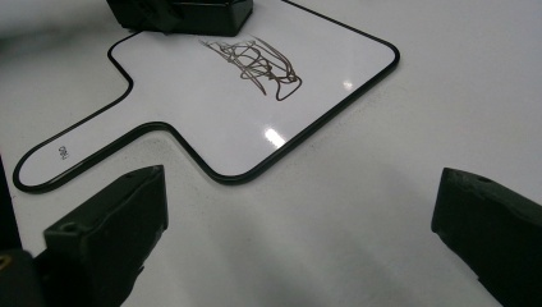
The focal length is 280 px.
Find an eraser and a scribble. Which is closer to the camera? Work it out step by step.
Eraser: at (185, 15), depth ≈ 23.4 cm
Scribble: at (256, 63), depth ≈ 21.1 cm
Comparison: 21.1 < 23.4
Closer to the camera: scribble
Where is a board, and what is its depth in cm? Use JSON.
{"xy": [192, 120], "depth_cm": 18.4}
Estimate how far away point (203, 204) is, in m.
0.150
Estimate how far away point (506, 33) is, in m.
0.201
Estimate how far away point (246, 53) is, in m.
0.221
